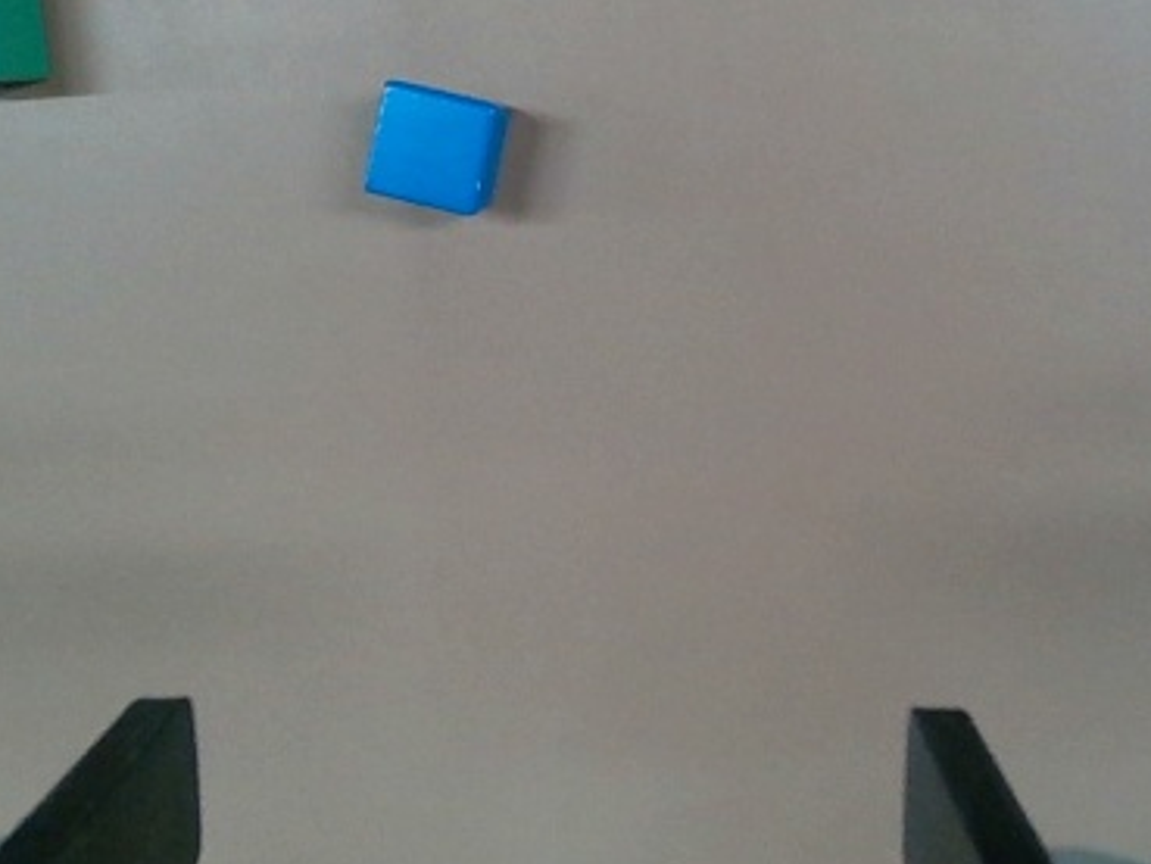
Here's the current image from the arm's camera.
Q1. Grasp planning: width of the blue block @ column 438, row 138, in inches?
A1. Somewhere near 2.1 in.

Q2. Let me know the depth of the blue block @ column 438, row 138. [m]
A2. Maybe 0.517 m.

